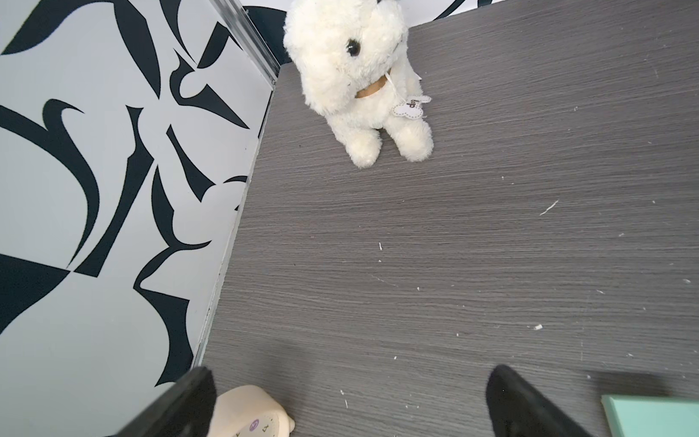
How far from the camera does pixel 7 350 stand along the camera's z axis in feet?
0.920

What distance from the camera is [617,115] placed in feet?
1.064

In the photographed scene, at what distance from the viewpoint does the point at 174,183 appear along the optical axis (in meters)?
0.445

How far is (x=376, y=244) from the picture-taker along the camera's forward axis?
0.364 meters

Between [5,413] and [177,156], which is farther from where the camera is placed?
[177,156]

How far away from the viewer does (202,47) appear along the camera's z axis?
19.87 inches

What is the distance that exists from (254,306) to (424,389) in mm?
237

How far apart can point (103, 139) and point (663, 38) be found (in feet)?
2.259

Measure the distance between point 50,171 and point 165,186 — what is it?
13.1cm

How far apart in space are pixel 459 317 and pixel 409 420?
106 mm

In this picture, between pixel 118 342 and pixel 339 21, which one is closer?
pixel 339 21

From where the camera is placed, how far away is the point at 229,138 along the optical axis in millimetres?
547

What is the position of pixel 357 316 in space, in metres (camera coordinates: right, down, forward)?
(0.009, 0.107, 0.335)

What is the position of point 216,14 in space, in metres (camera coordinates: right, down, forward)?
(-0.250, -0.359, 0.536)

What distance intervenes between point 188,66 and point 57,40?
0.174m

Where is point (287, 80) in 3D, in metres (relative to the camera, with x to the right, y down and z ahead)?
(-0.127, -0.262, 0.583)

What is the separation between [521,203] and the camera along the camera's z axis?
0.321 meters

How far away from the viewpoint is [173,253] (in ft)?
1.440

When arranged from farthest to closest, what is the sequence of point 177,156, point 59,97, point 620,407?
point 177,156 > point 59,97 > point 620,407

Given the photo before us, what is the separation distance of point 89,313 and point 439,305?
0.415m

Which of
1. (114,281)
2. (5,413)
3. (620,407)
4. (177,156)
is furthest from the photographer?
(177,156)

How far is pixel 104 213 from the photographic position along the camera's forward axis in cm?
35.8

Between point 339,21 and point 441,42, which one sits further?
point 441,42
